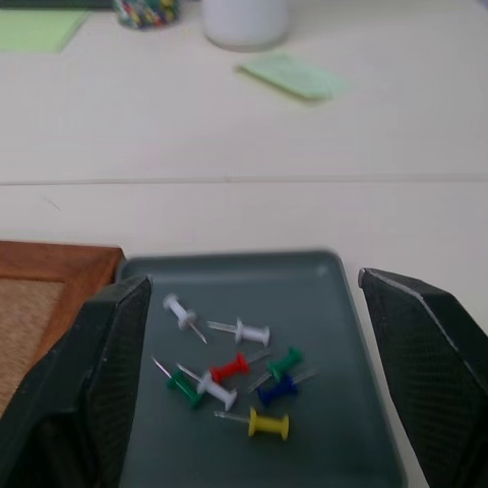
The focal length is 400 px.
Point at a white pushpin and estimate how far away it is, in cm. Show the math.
Position in the image: (186, 317)
Edge pixels: (168, 295), (203, 342)
Size in pixels = sqrt((203 - 168)^2 + (342 - 295)^2) = 59 px
True size ≈ 2.6 cm
Distance from the camera = focal length * true size / size in pixels = 400 * 2.6 / 59 = 17.6 cm
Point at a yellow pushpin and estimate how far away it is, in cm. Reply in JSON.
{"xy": [258, 424], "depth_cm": 14.4}
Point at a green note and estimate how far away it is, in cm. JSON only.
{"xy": [288, 73], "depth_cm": 32.3}
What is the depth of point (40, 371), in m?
0.06
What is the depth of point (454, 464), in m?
0.06
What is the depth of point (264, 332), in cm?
17.0
